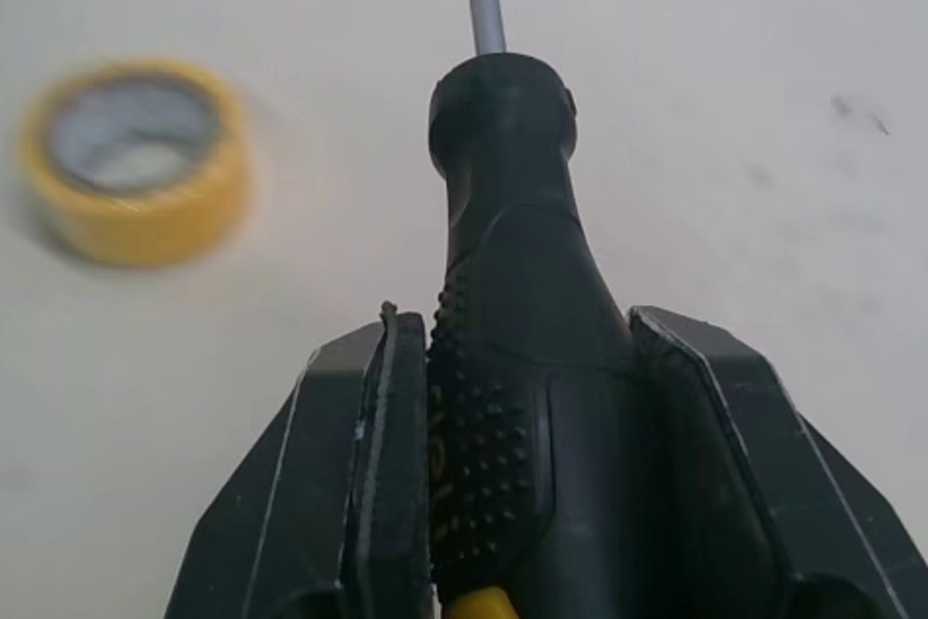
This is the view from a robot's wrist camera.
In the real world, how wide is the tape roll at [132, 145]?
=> 0.045 meters
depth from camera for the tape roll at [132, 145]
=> 0.175 meters
